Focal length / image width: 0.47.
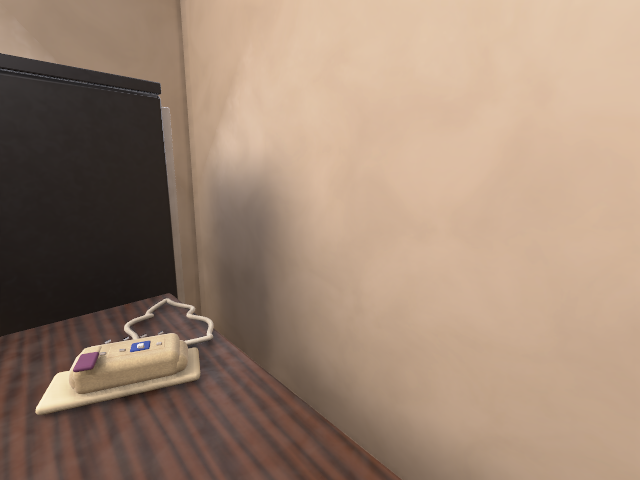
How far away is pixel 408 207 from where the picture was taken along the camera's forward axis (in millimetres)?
1068

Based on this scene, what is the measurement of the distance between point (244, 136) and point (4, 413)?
142.3cm

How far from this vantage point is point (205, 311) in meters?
2.427

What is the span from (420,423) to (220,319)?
154.7 cm

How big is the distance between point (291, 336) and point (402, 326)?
71.1 centimetres

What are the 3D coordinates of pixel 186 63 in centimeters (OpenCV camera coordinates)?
(-86.8, -114.7, 203.6)

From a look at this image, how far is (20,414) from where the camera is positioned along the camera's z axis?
0.612 meters

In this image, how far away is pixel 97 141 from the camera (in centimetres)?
104.7

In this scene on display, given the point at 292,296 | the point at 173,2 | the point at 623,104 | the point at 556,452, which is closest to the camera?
the point at 623,104

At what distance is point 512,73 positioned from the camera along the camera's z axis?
80.3 centimetres

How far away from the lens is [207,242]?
7.274 ft

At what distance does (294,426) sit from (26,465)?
1.445 ft

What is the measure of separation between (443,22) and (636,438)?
3.849 ft

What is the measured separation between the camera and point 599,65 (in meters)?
0.689

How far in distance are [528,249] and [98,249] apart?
4.485 feet

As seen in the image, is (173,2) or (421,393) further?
(173,2)

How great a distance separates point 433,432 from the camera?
113.3 centimetres

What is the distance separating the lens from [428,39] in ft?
3.076

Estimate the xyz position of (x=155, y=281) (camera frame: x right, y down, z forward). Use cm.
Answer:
(-66.5, 16.8, 126.7)

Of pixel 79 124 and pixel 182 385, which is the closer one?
pixel 182 385

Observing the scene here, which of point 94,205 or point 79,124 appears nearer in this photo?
point 79,124

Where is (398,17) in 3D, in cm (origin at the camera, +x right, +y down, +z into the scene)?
(24.9, -70.5, 99.2)

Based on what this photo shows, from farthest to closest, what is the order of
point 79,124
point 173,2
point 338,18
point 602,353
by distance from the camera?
point 173,2 > point 338,18 > point 79,124 > point 602,353
